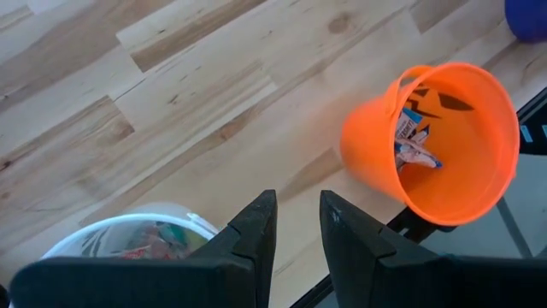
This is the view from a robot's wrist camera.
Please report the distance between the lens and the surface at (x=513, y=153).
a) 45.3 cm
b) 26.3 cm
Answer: b
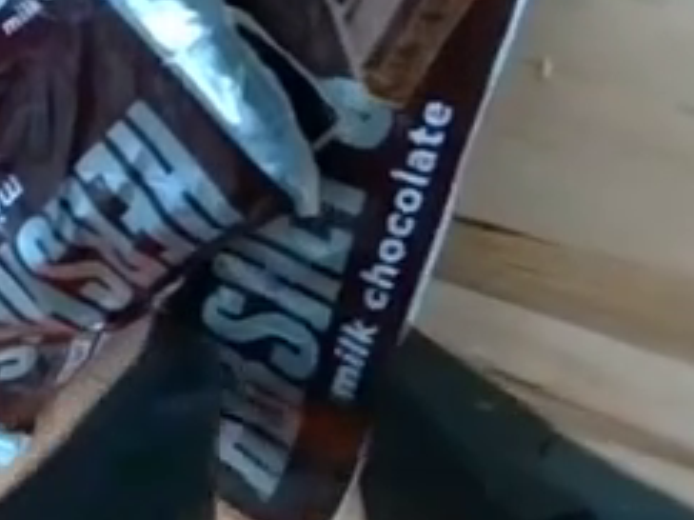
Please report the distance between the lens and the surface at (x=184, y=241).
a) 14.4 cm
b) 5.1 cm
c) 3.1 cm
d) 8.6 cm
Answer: d
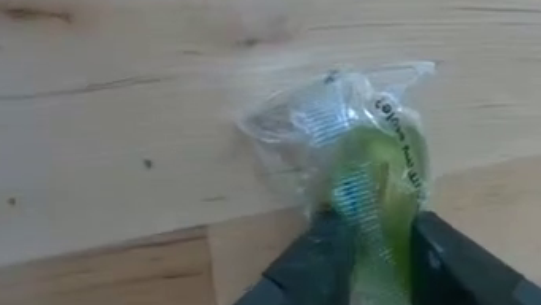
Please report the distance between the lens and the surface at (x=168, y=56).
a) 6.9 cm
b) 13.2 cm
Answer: a
